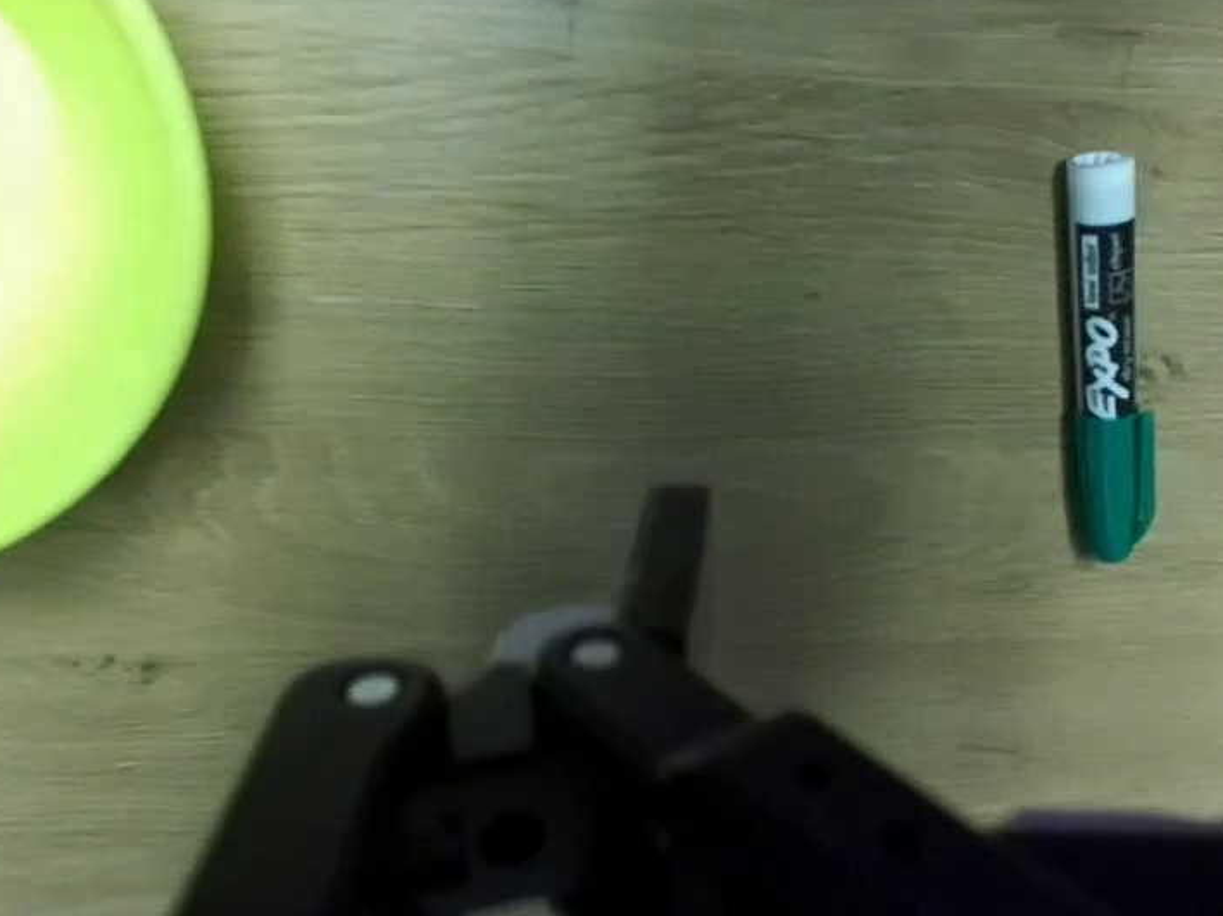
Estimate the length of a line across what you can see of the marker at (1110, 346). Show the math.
Actual span: about 12.2 cm
Endpoints: (1104, 152), (1117, 560)
Apparent span = sqrt((1117 - 1104)^2 + (560 - 152)^2) = 408 px
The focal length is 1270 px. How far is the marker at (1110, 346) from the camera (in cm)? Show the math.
Depth = focal length * actual span / apparent span = 1270 * 12.2 / 408 = 38.0 cm
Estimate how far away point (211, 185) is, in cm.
31.2
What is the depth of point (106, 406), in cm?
27.2
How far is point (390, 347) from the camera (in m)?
0.331
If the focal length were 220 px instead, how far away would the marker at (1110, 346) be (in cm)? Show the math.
Depth = focal length * actual span / apparent span = 220 * 12.2 / 408 = 6.6 cm
